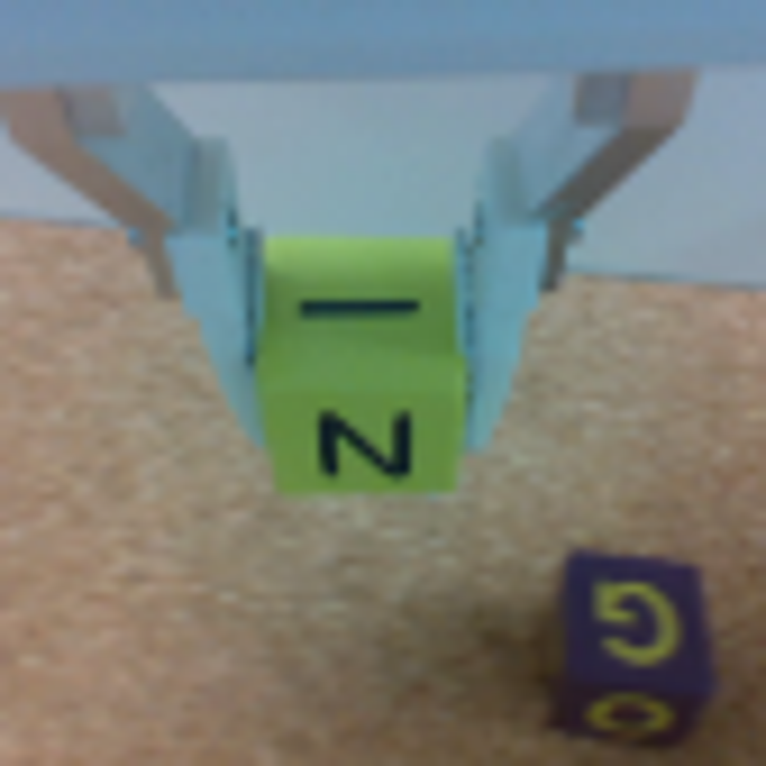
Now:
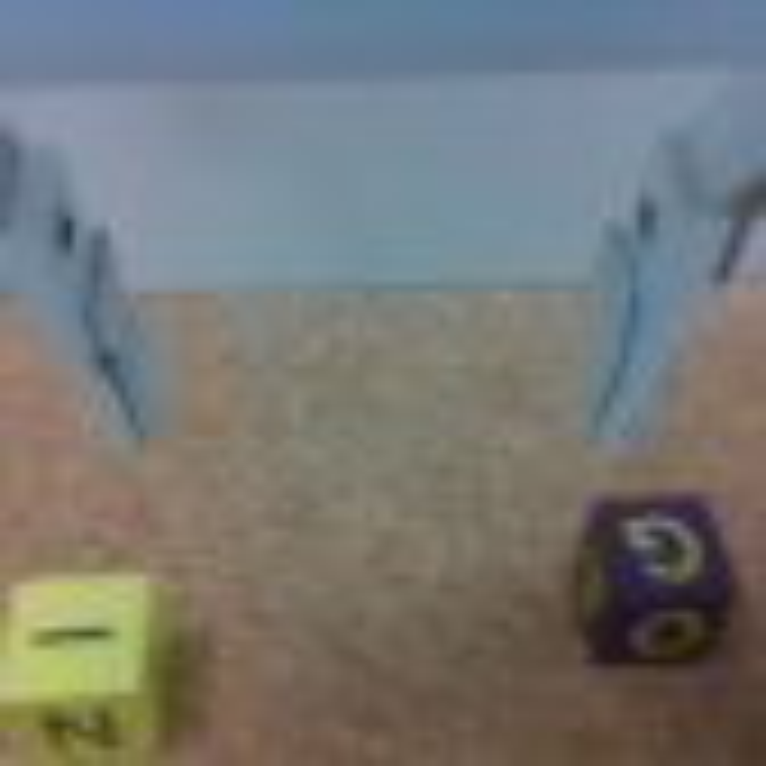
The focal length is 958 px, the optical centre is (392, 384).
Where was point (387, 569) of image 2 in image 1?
[351, 586]
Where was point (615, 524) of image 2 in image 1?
[588, 586]
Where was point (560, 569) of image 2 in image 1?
[539, 614]
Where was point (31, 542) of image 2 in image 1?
out of view
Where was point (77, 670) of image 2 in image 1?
out of view
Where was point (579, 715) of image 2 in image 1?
out of view
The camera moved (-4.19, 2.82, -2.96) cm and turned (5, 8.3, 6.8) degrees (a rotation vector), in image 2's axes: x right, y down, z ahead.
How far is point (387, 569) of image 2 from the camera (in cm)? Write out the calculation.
In image 1: (351, 586)
Lens distortion: small
With the camera's turn undone = (351, 586) rotated by (-5, -8.3, -6.8) degrees = (238, 691)
Shift in x = 238 - 387 = -149 px
Pixels from centre = 238 - 392 = -154 px
Depth = (focal length * move right - pixels from centre * move ahead) / shift = (958 * (-4.19) - (-154) * (-2.96)) / (-149) = (-4014.02 - 455.84) / (-149) = -4469.86 / (-149) = 30.0 cm
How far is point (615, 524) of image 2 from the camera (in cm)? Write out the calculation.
In image 1: (588, 586)
Lens distortion: small
With the camera's turn undone = (588, 586) rotated by (-5, -8.3, -6.8) degrees = (477, 653)
Shift in x = 477 - 615 = -138 px
Pixels from centre = 477 - 392 = 85 px
Depth = (focal length * move right - pixels from centre * move ahead) / shift = (958 * (-4.19) - 85 * (-2.96)) / (-138) = (-4014.02 - (-251.6)) / (-138) = -3762.42 / (-138) = 27.3 cm
